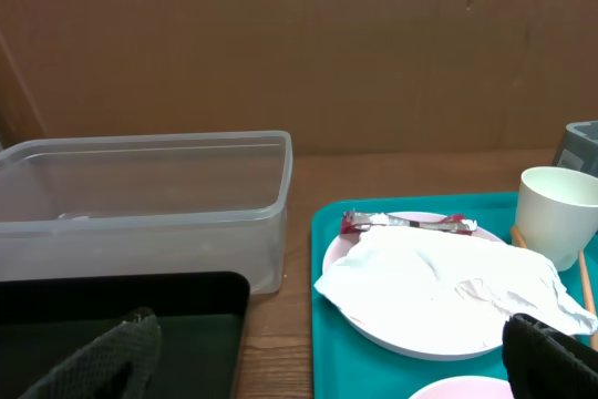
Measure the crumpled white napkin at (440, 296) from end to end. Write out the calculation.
Actual size ~ 20.8 cm
Edge pixels: (318, 279), (597, 318)
Apparent size = sqrt((597 - 318)**2 + (318 - 279)**2) = 282 px
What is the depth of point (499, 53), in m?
0.543
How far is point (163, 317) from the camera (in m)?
0.307
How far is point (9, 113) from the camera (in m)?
0.580
